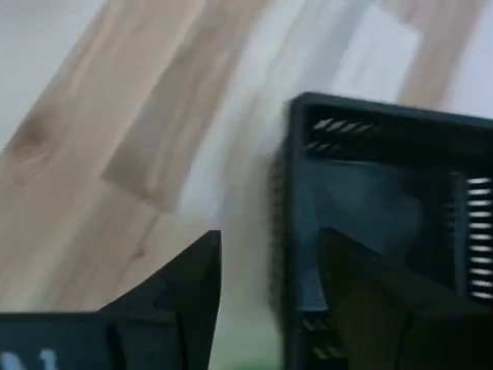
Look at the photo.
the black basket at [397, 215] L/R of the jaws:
right
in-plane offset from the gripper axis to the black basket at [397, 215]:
right by 9 cm, down by 3 cm
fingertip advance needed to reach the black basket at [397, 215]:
9 cm
